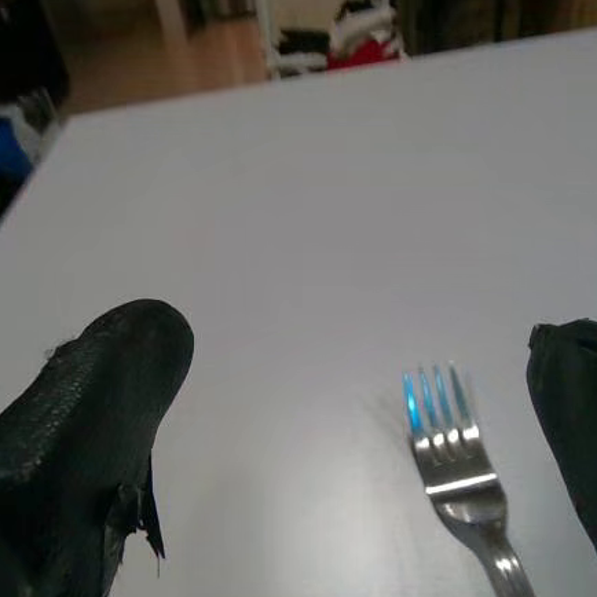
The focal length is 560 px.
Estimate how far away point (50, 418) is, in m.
0.07
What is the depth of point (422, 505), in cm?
19.2
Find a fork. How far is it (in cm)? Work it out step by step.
Position in the image: (462, 487)
Edges: (436, 511), (502, 488)
Span in the image = √((502 − 436)² + (511 − 488)²) = 70 px
Real span ≈ 2.4 cm
Distance = focal length × real span / span in the image = 560 × 2.4 / 70 = 19.2 cm
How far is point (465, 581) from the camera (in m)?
0.17
